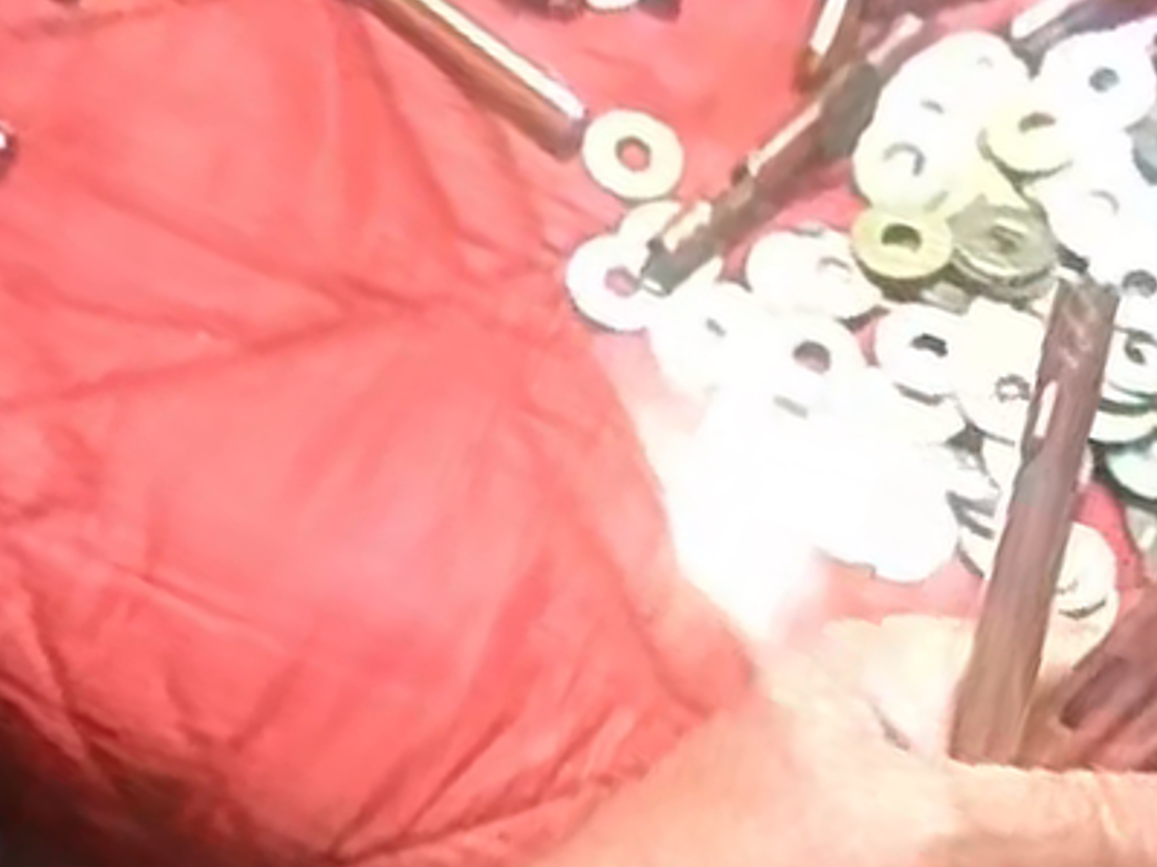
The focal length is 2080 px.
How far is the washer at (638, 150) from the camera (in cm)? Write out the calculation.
Edges: (579, 156), (684, 156)
True size ~ 2.3 cm
Size in pixels = 684 - 579 = 105 px
Depth = focal length * true size / size in pixels = 2080 * 2.3 / 105 = 45.6 cm
